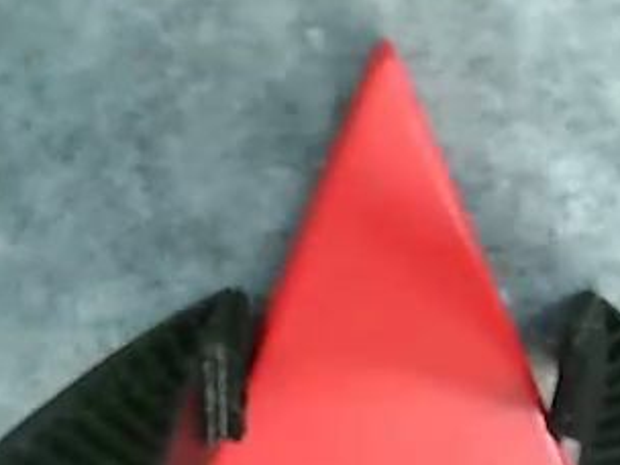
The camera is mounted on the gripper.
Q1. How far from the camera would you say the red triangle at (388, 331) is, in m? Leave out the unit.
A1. 0.117

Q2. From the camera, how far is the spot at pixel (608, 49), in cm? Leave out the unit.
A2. 10.7

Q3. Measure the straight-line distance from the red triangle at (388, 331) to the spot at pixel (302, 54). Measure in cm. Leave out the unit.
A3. 3.6

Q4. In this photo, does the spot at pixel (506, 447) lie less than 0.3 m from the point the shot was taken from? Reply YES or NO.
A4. YES.

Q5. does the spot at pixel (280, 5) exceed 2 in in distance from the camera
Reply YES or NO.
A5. YES.

